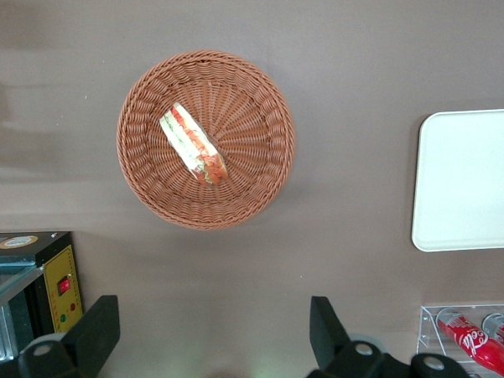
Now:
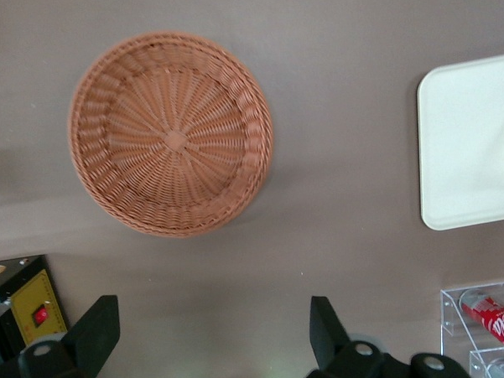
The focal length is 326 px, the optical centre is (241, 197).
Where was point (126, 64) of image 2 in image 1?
[176, 72]
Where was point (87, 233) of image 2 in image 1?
[114, 216]
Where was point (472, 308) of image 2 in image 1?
[447, 324]
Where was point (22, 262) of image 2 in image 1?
[53, 236]
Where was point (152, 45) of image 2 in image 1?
[202, 61]
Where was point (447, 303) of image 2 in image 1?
[425, 318]
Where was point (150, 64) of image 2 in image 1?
[196, 76]
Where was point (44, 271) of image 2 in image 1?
[70, 246]
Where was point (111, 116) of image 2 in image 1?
[153, 115]
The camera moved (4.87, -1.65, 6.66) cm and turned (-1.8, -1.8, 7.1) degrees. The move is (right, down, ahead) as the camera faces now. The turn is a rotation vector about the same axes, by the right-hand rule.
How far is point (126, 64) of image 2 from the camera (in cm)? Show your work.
Same point in image 1: (176, 72)
Lens distortion: small
Without the rotation = (176, 72) rotated by (1.8, 1.8, -7.1) degrees = (170, 69)
Disparity in x = 170 - 126 = 44 px
Pixels from centre = 170 - 241 = -71 px
Depth = (focal length * move right - pixels from centre * move ahead) / disparity = (326 * 4.87 - (-71) * 6.66) / 44 = (1587.62 - (-472.86)) / 44 = 2060.48 / 44 = 46.8 cm
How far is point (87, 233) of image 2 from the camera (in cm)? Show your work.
Same point in image 1: (114, 216)
Lens distortion: small
Without the rotation = (114, 216) rotated by (1.8, 1.8, -7.1) degrees = (129, 220)
Disparity in x = 129 - 87 = 42 px
Pixels from centre = 129 - 241 = -112 px
Depth = (focal length * move right - pixels from centre * move ahead) / disparity = (326 * 4.87 - (-112) * 6.66) / 42 = (1587.62 - (-745.92)) / 42 = 2333.54 / 42 = 55.6 cm
